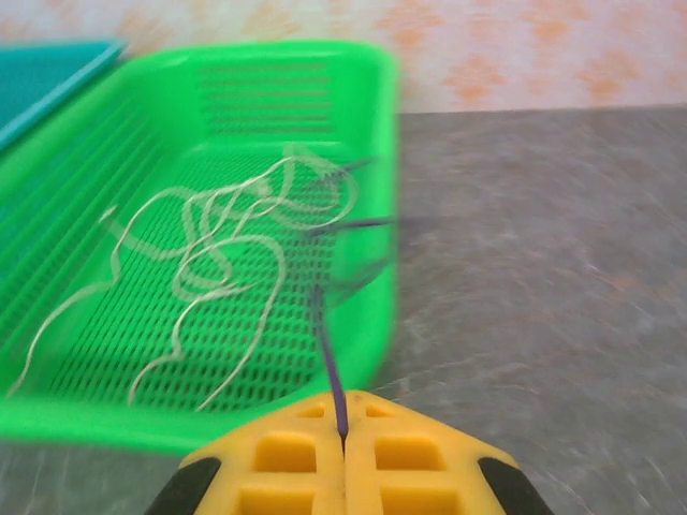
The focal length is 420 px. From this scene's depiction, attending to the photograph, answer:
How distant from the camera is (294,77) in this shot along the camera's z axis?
0.408 metres

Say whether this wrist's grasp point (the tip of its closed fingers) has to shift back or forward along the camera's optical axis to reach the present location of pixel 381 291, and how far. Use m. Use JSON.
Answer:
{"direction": "forward", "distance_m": 0.085}

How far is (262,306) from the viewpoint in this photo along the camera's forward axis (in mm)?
291

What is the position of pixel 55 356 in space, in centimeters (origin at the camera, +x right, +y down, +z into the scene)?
(-19.3, 6.8, 27.4)

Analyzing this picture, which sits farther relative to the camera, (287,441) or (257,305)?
(257,305)

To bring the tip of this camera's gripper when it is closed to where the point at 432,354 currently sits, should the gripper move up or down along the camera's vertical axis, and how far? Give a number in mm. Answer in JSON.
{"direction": "down", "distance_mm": 29}

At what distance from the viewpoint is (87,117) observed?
0.338m

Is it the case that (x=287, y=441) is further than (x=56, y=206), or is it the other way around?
(x=56, y=206)

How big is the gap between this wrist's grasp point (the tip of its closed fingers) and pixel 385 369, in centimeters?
17.3

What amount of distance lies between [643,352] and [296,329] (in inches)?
8.59

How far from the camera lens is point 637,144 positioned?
0.415 metres

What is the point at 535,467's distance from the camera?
8.49 inches

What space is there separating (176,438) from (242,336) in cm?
13.5

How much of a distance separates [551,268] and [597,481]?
146 mm

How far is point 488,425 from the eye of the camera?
0.762 feet

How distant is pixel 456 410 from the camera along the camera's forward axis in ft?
0.785

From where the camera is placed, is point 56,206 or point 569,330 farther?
point 56,206

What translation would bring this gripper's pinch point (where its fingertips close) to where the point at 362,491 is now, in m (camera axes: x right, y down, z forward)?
(0.002, -0.003, -0.037)

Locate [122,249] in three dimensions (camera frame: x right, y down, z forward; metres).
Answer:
(-0.184, -0.004, 0.342)

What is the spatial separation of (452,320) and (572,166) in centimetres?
22.2

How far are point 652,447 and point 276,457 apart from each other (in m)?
0.235

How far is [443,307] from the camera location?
291 millimetres

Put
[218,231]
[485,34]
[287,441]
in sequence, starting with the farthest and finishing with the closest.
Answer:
1. [485,34]
2. [218,231]
3. [287,441]

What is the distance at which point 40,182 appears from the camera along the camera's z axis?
0.291 meters

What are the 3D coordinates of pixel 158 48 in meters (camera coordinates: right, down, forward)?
(-0.207, -0.224, 0.453)

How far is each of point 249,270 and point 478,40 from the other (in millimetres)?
334

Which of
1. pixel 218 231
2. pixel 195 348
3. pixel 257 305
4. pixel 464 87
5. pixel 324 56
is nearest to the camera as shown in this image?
pixel 195 348
